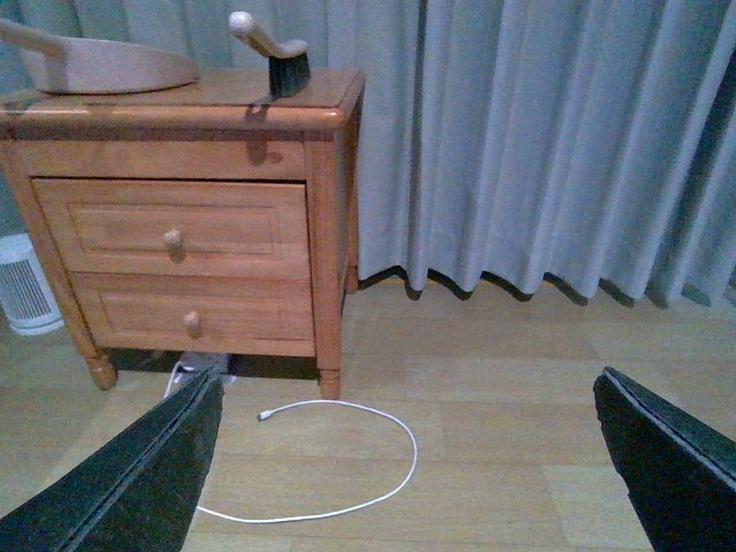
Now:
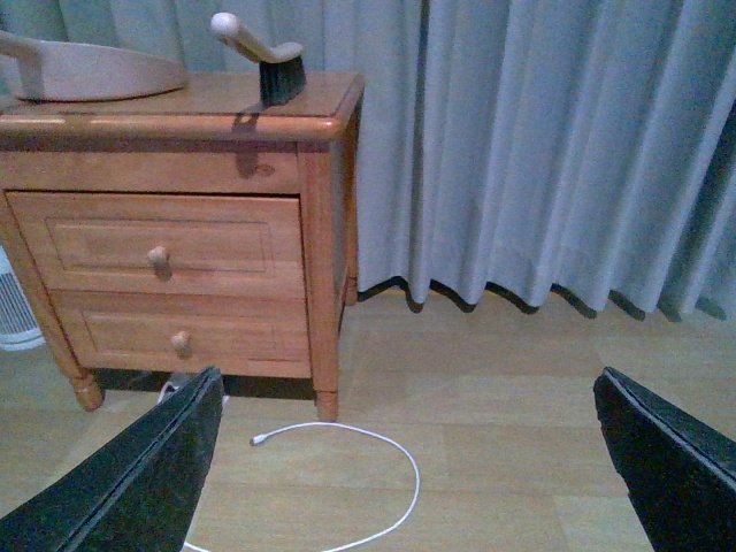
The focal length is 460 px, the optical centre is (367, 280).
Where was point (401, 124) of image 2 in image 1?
[401, 124]
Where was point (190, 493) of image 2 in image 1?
on the gripper
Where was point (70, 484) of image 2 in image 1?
on the gripper
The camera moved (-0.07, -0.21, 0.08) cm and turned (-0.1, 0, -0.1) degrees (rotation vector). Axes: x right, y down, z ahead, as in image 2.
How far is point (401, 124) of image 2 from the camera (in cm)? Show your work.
In image 1: (401, 124)
Lens distortion: small
Corrected for the turn = (401, 124) rotated by (0.1, 0, 0.1) degrees = (401, 123)
Disparity in y = 123 − 124 = -1 px, too small to triangulate
Depth by eye ≈ 90.5 cm
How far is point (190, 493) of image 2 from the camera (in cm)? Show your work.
In image 1: it moves with the camera, so can't triangulate
Depth by eye ≈ 8.7 cm
